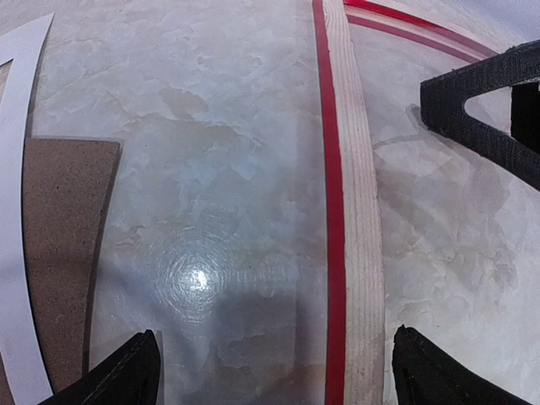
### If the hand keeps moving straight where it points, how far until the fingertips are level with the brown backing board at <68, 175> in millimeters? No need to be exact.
45

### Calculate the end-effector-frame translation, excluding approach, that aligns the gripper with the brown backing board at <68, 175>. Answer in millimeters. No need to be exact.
left by 92 / up by 49

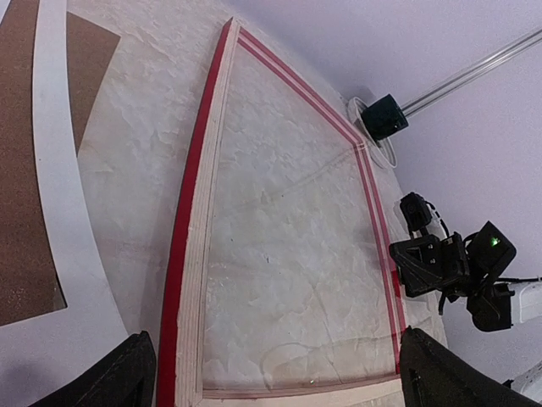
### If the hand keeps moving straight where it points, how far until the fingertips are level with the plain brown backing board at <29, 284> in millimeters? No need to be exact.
12

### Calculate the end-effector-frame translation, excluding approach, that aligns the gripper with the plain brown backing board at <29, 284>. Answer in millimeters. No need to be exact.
left by 110 / up by 11

